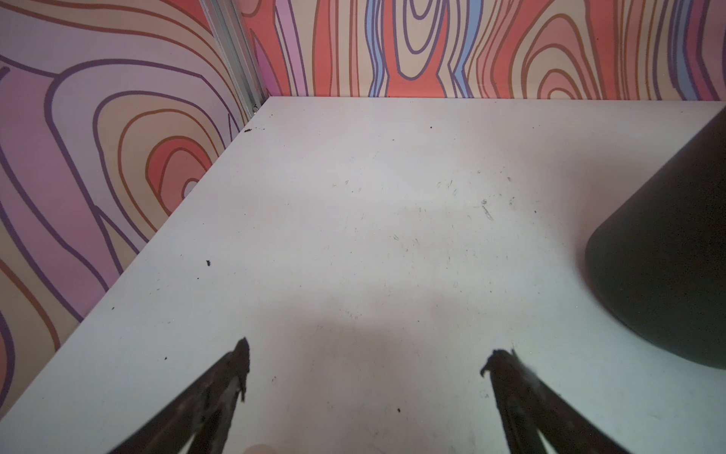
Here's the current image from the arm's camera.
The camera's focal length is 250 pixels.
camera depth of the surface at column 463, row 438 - 133 mm
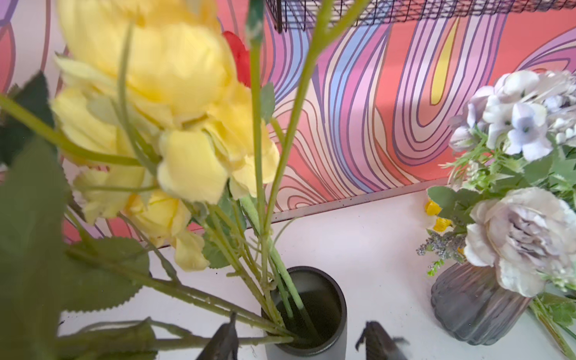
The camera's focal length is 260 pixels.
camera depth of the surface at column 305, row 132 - 464 mm
